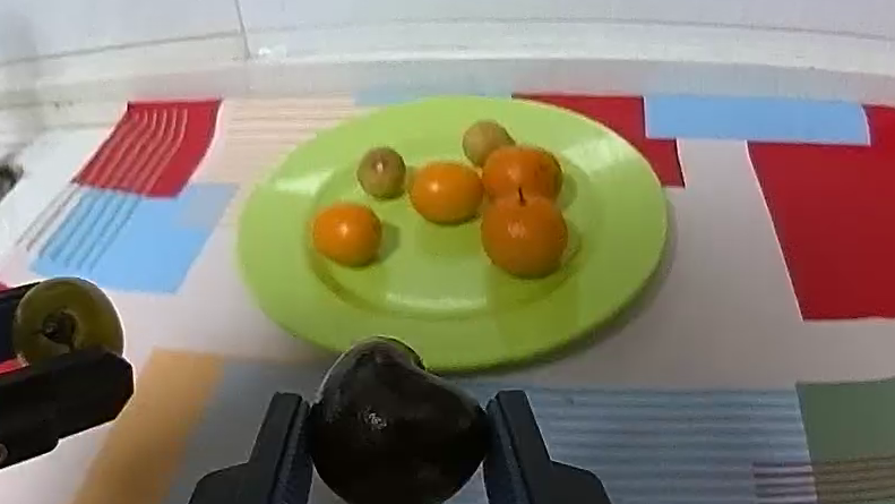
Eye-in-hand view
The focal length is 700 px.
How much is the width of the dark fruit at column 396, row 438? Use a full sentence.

The true width of the dark fruit at column 396, row 438 is 0.029 m.

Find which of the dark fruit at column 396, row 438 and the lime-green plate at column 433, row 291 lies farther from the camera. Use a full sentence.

Between the lime-green plate at column 433, row 291 and the dark fruit at column 396, row 438, the one that lies farther from the camera is the lime-green plate.

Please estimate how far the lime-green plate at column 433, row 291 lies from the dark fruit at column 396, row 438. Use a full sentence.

The distance of the lime-green plate at column 433, row 291 from the dark fruit at column 396, row 438 is about 0.222 m.

